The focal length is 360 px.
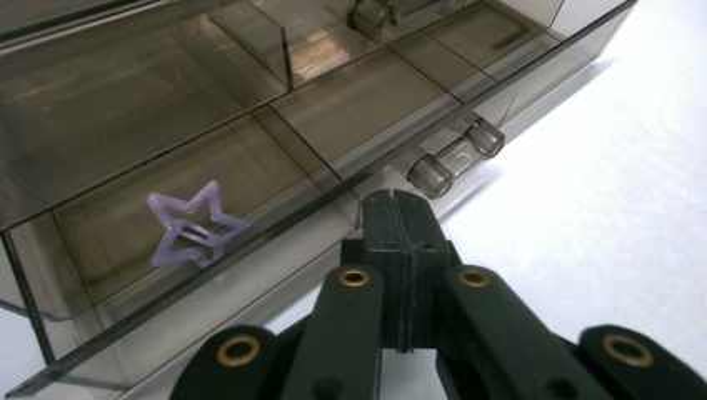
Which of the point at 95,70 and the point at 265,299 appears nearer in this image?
the point at 95,70

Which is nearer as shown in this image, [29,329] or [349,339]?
[349,339]

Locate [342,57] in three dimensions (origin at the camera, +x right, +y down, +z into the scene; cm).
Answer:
(-0.3, -4.0, 10.1)

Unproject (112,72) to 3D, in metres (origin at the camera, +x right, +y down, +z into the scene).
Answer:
(-0.045, -0.024, 0.066)

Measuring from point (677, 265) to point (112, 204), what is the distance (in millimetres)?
183

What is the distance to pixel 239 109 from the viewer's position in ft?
0.296

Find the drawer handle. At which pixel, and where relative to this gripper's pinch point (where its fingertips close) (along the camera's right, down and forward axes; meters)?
(454, 154), offset (0.020, -0.021, -0.008)

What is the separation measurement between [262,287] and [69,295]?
0.167 feet

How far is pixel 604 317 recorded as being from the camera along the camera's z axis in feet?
0.353

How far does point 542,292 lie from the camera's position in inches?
4.37

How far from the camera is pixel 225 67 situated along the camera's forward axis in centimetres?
8.0

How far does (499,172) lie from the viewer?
0.136 meters

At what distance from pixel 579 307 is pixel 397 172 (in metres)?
0.070

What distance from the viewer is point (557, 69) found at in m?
0.145

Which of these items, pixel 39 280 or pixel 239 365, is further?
pixel 39 280

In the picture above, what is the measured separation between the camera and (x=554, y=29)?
187 mm

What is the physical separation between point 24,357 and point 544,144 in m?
0.178

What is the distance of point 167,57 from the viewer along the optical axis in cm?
7.1
